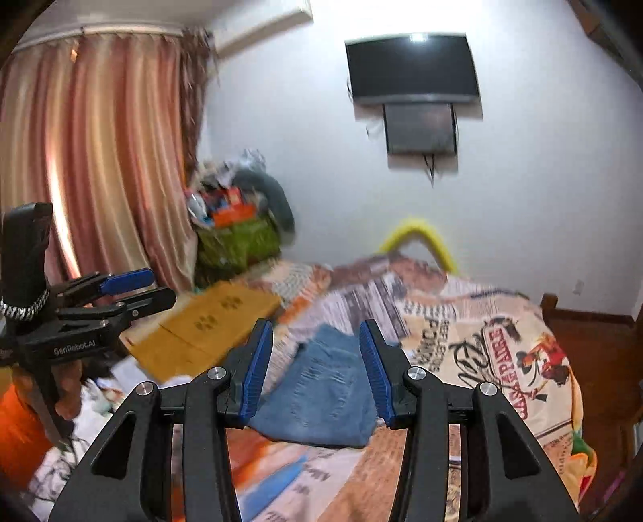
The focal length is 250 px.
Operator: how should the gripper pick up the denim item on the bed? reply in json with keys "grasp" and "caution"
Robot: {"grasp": "pinch a raised fold of the fabric and lift slowly", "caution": "avoid catching the bedspread underneath"}
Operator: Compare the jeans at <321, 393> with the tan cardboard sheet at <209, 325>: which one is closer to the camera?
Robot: Going with the jeans.
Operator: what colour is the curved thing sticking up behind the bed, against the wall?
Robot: bright yellow
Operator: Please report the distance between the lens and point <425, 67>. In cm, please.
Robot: Estimated at 92.1 cm.
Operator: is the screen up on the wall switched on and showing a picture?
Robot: no, the screen on the wall is dark and isn't showing a picture.
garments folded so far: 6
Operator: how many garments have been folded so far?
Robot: 6 garments have been folded so far.
